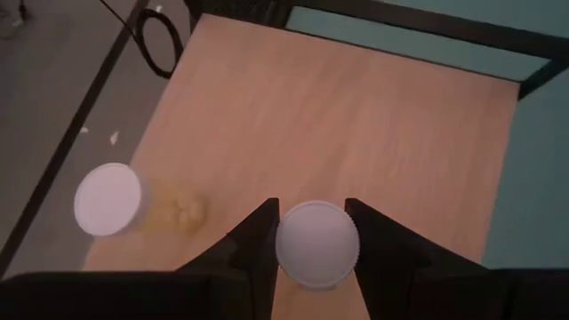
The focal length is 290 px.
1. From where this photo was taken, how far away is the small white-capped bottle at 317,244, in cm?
8.5 cm.
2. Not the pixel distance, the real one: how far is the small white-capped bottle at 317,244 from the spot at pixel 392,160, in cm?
8.1 cm.
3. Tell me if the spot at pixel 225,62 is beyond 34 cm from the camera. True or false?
False.
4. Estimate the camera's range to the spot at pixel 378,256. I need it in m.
0.076 m.
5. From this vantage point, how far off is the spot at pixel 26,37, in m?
1.647 m.
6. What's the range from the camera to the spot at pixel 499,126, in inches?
5.7 in.
